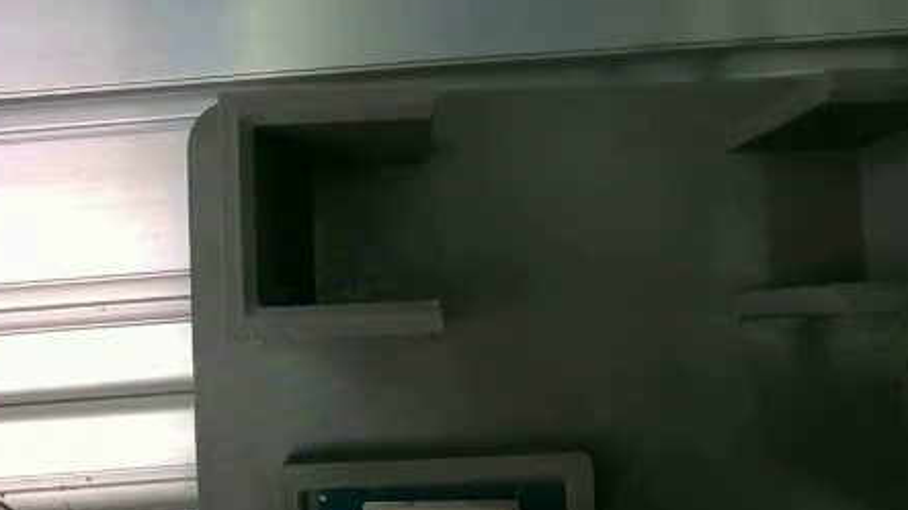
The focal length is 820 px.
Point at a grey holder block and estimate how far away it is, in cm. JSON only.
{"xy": [900, 189], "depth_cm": 14.9}
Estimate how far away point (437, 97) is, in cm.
16.4
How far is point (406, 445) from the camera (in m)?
0.16
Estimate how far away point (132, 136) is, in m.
0.17
